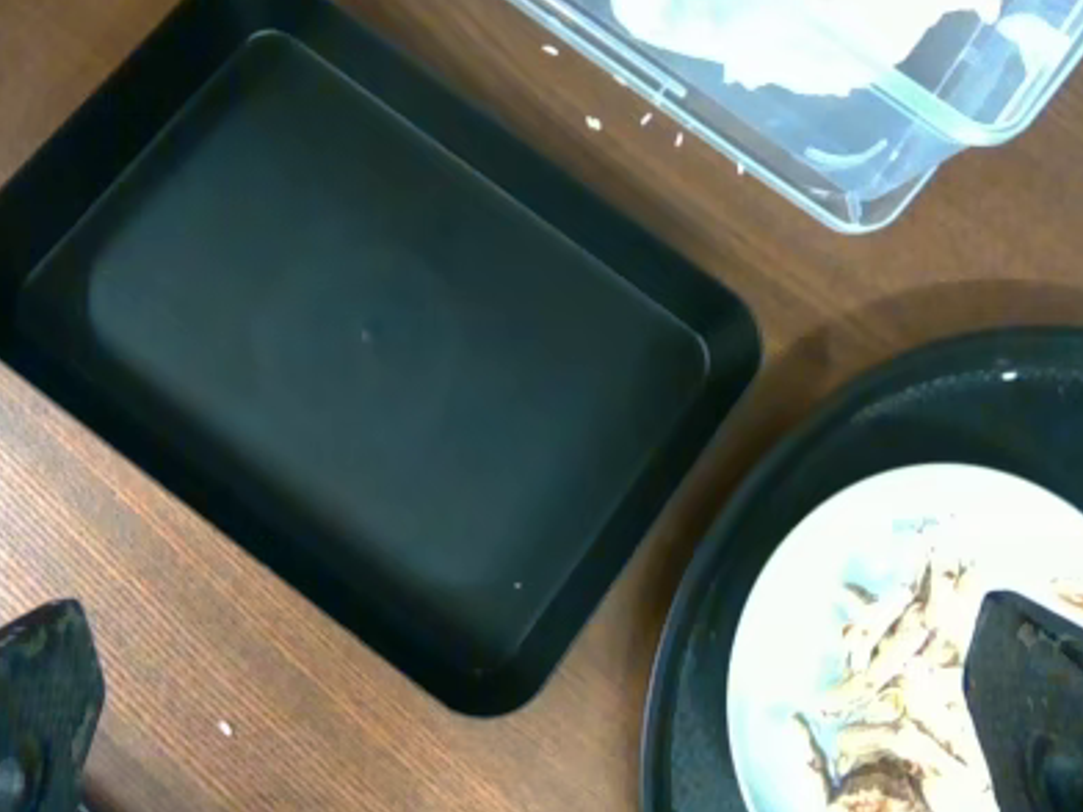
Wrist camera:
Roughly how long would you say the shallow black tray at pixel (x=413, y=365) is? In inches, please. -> 10.9in
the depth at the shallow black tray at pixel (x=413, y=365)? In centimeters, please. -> 37.4cm
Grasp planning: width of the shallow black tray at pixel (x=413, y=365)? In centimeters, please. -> 19.8cm
